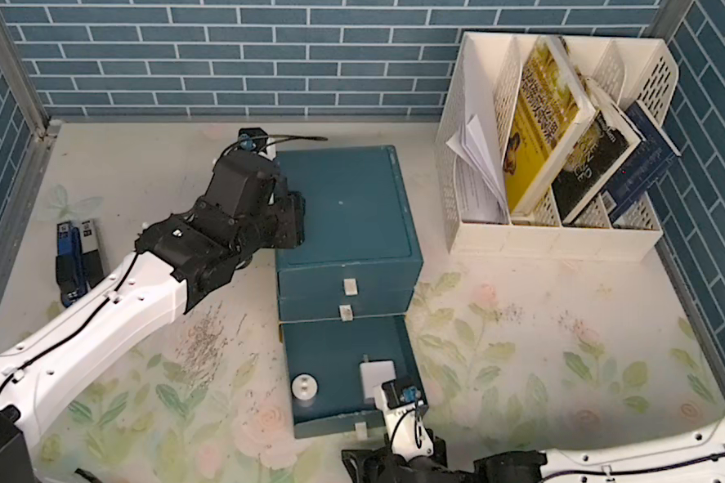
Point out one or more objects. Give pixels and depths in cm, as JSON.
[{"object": "dark blue book", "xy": [655, 150], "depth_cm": 97.5}, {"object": "blue stapler", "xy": [69, 241], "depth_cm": 102.0}, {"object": "white paper stack", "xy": [467, 140], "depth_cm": 85.4}, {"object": "black Moon and Sixpence book", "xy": [597, 155], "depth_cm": 97.5}, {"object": "white plastic file organizer", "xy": [550, 145], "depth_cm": 94.5}, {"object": "black stapler", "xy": [88, 227], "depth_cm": 102.7}]
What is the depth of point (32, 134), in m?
1.27
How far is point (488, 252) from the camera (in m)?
1.02
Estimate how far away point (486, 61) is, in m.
1.02
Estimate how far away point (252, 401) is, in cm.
87.4
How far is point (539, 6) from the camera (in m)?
1.07
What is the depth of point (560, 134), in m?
0.92
